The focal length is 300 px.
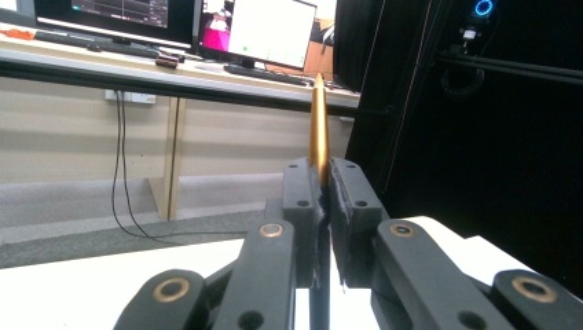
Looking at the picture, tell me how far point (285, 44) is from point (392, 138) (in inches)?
32.28

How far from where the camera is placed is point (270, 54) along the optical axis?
168.9 centimetres

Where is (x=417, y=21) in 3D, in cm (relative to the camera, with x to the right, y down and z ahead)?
(52.2, -60.0, 123.4)

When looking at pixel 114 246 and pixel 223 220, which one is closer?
pixel 114 246

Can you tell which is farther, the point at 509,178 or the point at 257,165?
the point at 257,165

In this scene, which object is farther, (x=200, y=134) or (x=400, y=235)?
(x=200, y=134)

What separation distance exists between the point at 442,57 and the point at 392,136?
393 millimetres

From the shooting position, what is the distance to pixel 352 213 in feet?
0.246

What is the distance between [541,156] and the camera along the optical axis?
98.6 cm

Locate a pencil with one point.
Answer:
[318, 124]

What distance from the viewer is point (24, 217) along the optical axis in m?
1.253

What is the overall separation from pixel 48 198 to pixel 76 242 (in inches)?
13.92

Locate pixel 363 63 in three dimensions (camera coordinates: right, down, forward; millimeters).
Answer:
(451, -637, 1872)

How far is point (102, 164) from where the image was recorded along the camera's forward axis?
47.03 inches

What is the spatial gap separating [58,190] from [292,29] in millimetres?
1475

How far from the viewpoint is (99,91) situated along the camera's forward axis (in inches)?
42.68

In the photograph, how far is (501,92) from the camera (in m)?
1.113

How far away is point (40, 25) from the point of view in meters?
1.225
